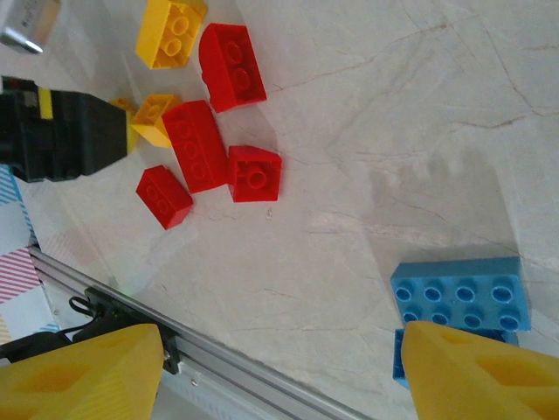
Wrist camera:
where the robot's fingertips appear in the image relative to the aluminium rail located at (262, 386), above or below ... Above.
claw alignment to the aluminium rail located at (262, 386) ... 2 cm to the left, 24 cm down.
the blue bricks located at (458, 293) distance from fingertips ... 13 cm.
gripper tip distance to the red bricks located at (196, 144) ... 19 cm.
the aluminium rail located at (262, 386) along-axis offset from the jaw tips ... 17 cm.
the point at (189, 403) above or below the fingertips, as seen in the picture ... Below.
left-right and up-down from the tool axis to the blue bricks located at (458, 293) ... 9 cm to the right, 4 cm down.
